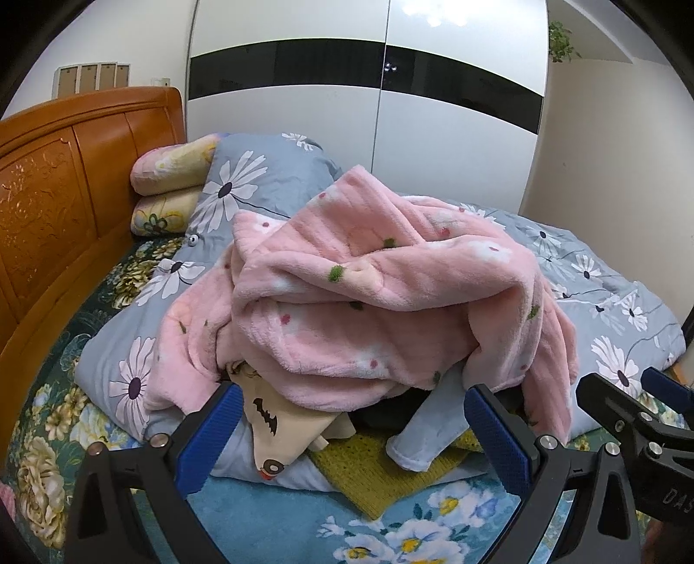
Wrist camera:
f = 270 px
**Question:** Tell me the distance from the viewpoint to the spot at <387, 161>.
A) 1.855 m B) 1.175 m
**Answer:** B

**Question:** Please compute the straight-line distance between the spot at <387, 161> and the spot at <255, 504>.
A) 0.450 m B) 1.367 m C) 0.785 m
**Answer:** B

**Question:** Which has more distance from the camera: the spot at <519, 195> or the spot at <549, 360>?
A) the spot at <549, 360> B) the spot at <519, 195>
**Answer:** B

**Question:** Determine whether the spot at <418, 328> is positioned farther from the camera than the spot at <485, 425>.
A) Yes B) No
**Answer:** A

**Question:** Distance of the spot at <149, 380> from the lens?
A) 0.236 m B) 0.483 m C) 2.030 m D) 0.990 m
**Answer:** A

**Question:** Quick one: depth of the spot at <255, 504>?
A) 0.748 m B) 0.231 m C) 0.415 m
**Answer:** B

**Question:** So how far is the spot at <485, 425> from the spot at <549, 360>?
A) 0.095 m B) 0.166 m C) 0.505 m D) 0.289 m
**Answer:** B

